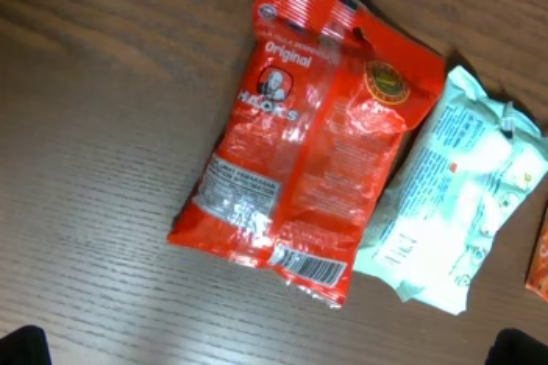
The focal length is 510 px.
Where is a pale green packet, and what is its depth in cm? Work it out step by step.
Position in the image: (476, 166)
Edges: (395, 287), (511, 106)
Size in the image = √((511 - 395)² + (287 - 106)²) = 215 px
Actual size ≈ 12.6 cm
Distance from the camera = focal length · actual size / size in the image = 510 · 12.6 / 215 = 29.9 cm
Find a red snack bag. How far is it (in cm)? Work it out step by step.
Position in the image: (342, 83)
Edges: (263, 266), (363, 7)
Size in the image = √((363 - 263)² + (266 - 7)²) = 278 px
Actual size ≈ 15.0 cm
Distance from the camera = focal length · actual size / size in the image = 510 · 15.0 / 278 = 27.5 cm
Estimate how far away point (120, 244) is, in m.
0.31
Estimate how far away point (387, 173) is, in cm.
27.6
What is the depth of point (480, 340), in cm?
34.0
